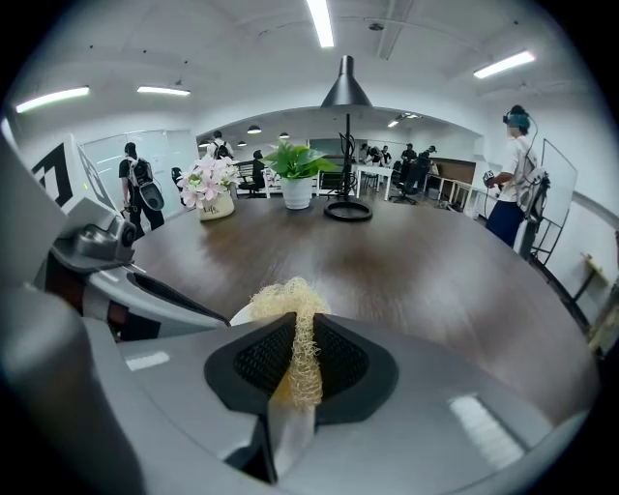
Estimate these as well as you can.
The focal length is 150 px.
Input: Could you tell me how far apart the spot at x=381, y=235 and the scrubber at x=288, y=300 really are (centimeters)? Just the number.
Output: 24.9
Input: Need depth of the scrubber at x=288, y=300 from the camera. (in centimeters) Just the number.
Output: 12.2
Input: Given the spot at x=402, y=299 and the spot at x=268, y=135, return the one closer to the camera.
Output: spot at x=402, y=299
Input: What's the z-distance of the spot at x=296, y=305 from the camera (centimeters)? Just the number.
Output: 11.7
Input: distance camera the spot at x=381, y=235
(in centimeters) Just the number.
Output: 28.8
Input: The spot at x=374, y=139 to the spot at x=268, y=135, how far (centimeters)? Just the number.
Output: 321.1
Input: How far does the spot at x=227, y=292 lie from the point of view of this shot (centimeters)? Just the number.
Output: 17.0
